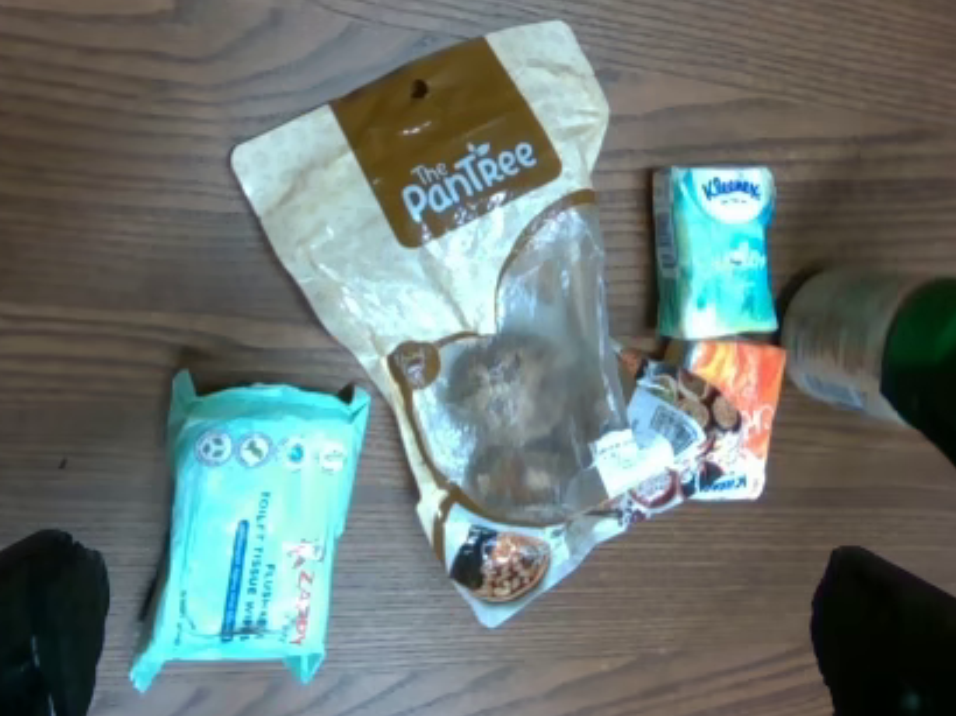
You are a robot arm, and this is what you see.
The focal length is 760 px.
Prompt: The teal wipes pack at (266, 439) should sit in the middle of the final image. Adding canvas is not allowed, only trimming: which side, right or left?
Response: Right

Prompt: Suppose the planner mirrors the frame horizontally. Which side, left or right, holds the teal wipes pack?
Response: Right

